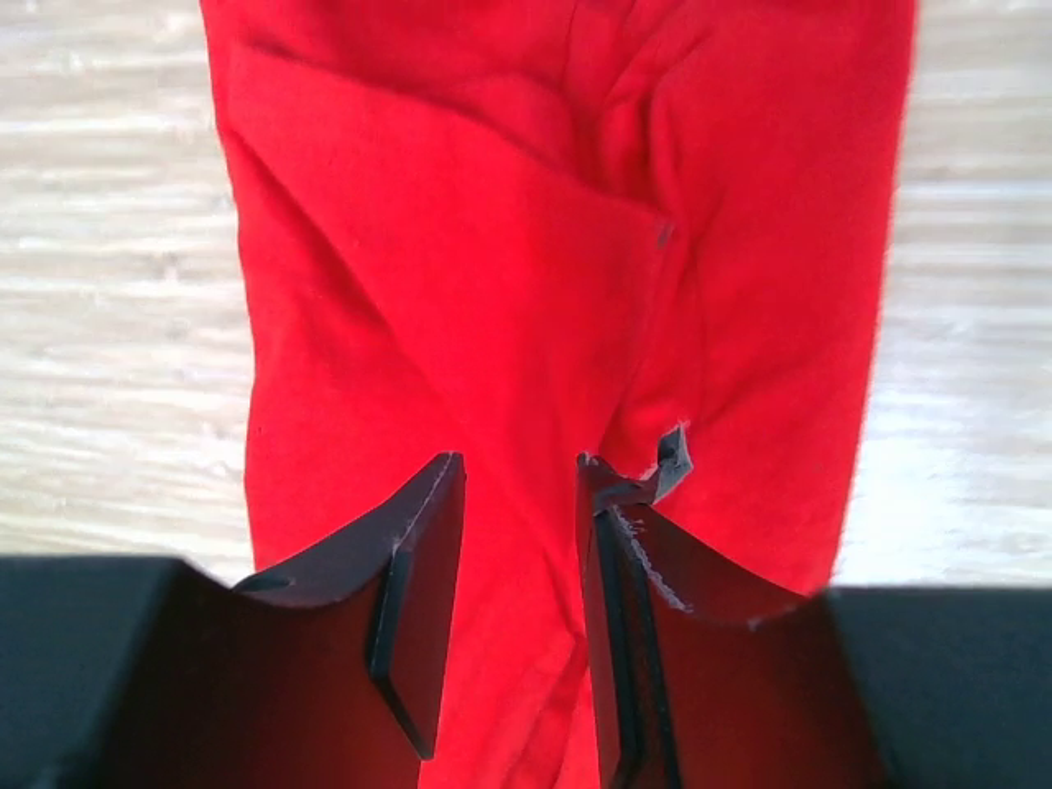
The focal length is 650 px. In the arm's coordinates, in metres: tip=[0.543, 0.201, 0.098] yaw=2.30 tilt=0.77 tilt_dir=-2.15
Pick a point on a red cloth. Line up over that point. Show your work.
Red cloth: pixel (549, 230)
Where the gripper would land: (566, 424)
Gap right in the picture ~ -0.005 m
Gap up in the picture ~ 0.061 m
Picture right, in the arm's axes = (cos(yaw), sin(yaw)) = (cos(2.30), sin(2.30)) = (-0.666, 0.746)
Picture up, in the arm's axes = (-sin(yaw), cos(yaw)) = (-0.746, -0.666)
Move = gap right * picture right + gap up * picture up = -0.005 * (-0.666, 0.746) + 0.061 * (-0.746, -0.666) = (-0.042, -0.044) m
Target = tip + move = (0.543, 0.201) + (-0.042, -0.044) = (0.501, 0.157) m
Distance to move = sqrt((-0.042)**2 + (-0.044)**2) = 0.061 m
Lined up already (within 0.02 m)? 0.061 >= 0.02, so no
